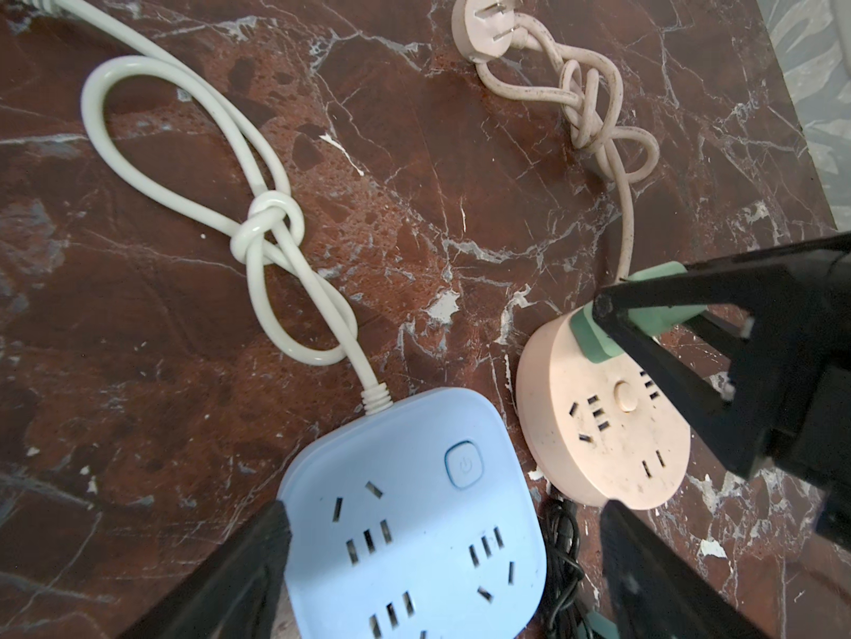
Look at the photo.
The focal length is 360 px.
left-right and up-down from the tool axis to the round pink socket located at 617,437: 9 centimeters to the right, then 5 centimeters down
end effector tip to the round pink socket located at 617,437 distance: 13 centimeters
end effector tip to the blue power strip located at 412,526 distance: 5 centimeters
